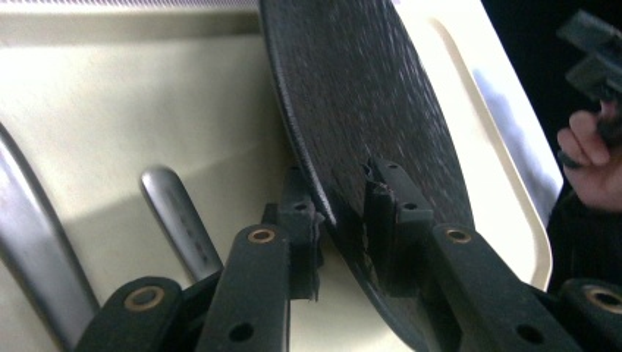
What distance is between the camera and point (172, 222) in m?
0.111

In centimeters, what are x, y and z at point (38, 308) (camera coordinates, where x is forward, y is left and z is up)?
(8.4, 7.2, -3.5)

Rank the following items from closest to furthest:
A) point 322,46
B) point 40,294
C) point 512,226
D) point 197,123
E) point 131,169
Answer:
point 40,294 < point 131,169 < point 197,123 < point 322,46 < point 512,226

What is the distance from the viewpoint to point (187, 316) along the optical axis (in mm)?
60

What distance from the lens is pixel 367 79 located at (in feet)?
0.605

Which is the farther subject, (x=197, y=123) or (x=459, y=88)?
(x=459, y=88)

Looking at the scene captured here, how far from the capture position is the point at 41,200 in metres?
0.089

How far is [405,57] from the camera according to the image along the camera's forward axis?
0.222m

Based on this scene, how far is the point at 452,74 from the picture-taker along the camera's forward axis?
1.017ft

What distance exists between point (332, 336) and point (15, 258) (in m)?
0.116

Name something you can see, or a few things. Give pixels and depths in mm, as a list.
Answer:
- plate [367,88]: 182 mm

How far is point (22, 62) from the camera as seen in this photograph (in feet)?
0.319

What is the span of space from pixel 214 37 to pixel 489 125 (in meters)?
0.277

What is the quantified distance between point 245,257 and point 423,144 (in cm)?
17.6

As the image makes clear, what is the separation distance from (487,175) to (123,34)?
29.6cm

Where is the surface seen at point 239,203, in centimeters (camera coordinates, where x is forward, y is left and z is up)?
(13.0, 2.9, -1.1)

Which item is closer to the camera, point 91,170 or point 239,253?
point 239,253

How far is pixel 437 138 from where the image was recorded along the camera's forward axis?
22.6 cm
